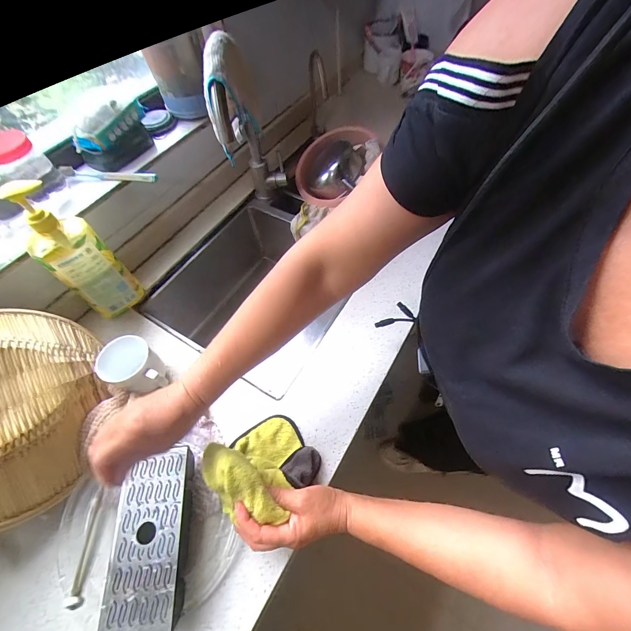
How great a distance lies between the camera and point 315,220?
0.757m

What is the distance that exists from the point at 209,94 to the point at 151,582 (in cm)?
65.5

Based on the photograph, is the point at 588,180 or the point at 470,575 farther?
the point at 470,575

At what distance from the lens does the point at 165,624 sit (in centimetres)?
35.3

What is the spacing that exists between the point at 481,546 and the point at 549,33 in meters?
0.403

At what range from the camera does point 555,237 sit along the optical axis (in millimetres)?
180

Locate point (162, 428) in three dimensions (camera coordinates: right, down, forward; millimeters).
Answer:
(-166, 122, 339)

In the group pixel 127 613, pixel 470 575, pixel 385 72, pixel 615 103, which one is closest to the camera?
pixel 615 103

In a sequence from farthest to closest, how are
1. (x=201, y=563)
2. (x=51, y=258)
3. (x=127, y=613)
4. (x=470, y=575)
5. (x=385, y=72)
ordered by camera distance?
(x=385, y=72)
(x=51, y=258)
(x=201, y=563)
(x=127, y=613)
(x=470, y=575)

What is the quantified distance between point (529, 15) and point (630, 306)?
6.20 inches

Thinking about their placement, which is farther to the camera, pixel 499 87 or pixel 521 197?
pixel 521 197

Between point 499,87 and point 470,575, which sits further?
point 470,575

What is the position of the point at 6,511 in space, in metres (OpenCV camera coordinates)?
(-0.394, 0.250, 0.398)

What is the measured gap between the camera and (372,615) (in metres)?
1.038

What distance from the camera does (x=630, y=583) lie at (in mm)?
201

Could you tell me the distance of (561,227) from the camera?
176 mm

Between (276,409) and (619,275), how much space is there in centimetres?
45.8

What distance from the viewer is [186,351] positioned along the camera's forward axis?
589mm

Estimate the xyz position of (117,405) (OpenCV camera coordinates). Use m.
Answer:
(-0.294, 0.134, 0.463)

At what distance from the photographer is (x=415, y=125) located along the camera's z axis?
213 mm

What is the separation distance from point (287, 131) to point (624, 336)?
101.4 centimetres

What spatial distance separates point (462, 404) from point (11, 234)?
74.5 cm

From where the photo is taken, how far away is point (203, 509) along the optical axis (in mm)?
439
